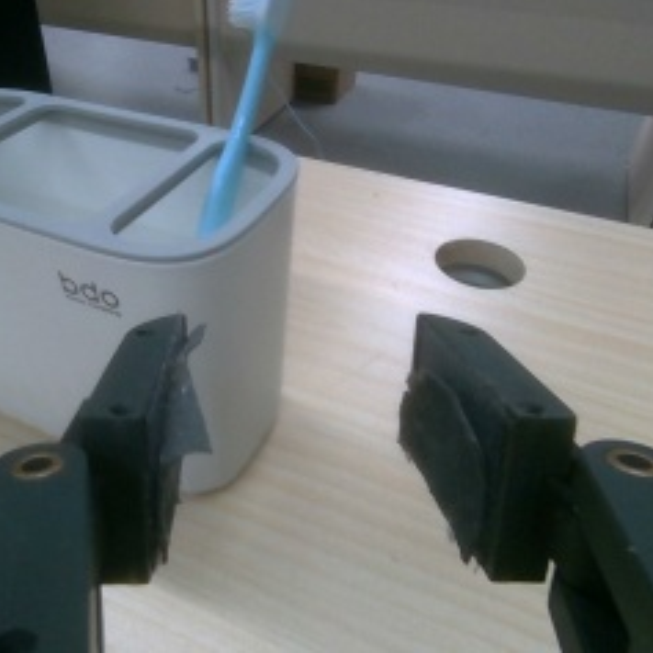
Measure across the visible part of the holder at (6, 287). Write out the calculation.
Physical size ≈ 12.8 cm
Edges: (30, 423), (92, 106)
Size in pixels = √((92 - 30)² + (423 - 106)²) = 323 px
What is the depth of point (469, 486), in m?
0.079
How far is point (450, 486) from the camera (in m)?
0.085
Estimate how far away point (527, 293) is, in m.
0.316
